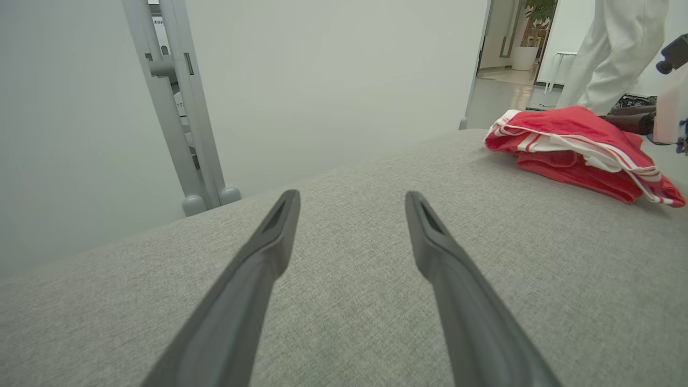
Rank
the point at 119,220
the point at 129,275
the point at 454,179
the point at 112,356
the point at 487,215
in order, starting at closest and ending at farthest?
the point at 112,356 < the point at 129,275 < the point at 487,215 < the point at 454,179 < the point at 119,220

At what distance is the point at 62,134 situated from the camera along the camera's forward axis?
14.79 inches

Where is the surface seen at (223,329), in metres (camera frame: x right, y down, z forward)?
(-0.026, 0.032, 0.056)

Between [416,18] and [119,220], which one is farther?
[416,18]

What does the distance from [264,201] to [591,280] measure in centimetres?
28.3

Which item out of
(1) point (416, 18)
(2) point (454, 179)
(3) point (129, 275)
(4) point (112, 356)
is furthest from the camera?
(1) point (416, 18)

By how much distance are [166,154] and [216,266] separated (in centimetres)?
39.0

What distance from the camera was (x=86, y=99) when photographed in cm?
37.9

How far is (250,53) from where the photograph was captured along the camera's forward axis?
48.4 centimetres

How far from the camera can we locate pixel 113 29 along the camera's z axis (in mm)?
370

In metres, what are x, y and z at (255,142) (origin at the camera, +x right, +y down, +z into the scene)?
(-0.187, -0.090, 0.556)

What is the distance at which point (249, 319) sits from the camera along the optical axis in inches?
2.47

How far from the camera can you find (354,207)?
25.6 centimetres

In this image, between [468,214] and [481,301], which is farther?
[468,214]

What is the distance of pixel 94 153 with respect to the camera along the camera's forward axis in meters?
0.410

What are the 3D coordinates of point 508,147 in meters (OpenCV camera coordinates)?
(0.207, -0.047, 0.325)

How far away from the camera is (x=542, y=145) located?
0.302 metres

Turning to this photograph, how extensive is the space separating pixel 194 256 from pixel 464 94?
3.355 feet

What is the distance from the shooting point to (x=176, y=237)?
0.224 meters

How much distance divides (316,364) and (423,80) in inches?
32.81

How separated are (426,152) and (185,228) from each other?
33.4cm

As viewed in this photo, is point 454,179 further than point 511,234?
Yes

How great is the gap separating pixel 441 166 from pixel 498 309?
30.9 centimetres
